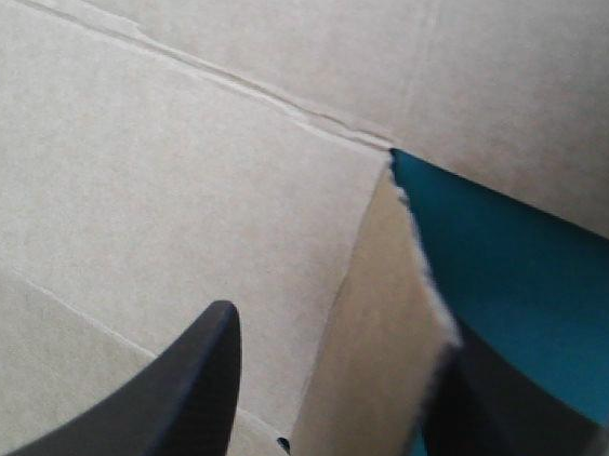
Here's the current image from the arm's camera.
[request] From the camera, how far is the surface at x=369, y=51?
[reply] The depth is 0.135m.
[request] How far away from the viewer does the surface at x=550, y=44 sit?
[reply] It's 0.117m away.
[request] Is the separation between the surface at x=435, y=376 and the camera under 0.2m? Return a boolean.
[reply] true
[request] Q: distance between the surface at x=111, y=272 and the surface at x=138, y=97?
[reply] Roughly 0.065m in a straight line.
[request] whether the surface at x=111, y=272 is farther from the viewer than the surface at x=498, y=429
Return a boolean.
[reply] true
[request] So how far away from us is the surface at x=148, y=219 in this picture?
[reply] The surface at x=148, y=219 sits about 0.183m away.
